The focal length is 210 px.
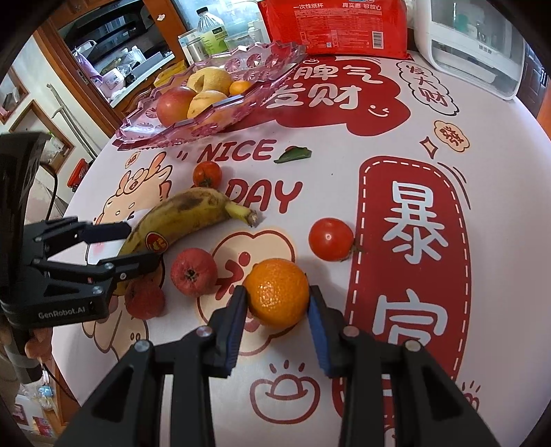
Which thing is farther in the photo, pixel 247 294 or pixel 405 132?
pixel 405 132

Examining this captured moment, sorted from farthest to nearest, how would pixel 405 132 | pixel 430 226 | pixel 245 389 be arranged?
pixel 405 132, pixel 430 226, pixel 245 389

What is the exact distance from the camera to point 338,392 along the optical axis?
0.094m

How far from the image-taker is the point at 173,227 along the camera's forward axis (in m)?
0.156

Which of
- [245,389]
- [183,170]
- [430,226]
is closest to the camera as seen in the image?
[245,389]

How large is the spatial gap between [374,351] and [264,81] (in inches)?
7.62

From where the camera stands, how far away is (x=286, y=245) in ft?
0.495

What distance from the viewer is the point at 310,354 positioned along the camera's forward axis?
0.364 feet

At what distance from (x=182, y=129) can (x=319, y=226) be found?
136 mm

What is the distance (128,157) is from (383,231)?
1.349ft

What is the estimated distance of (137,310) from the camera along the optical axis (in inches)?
5.09

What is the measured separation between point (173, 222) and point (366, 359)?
15.6 cm

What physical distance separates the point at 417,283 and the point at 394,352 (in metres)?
0.071

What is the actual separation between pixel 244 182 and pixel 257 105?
86 millimetres

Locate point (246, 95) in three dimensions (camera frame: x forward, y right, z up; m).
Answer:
(0.150, -0.024, 0.106)

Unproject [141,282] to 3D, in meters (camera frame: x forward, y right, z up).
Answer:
(0.139, -0.106, -0.045)

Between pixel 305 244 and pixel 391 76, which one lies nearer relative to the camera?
pixel 305 244

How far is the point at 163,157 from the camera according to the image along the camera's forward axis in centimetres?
26.1

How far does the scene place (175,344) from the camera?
0.224 feet

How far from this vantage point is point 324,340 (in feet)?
0.244

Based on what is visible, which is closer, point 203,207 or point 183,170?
point 203,207

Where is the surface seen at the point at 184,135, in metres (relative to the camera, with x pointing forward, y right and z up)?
(0.172, -0.085, 0.083)

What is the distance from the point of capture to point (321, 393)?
0.096 m
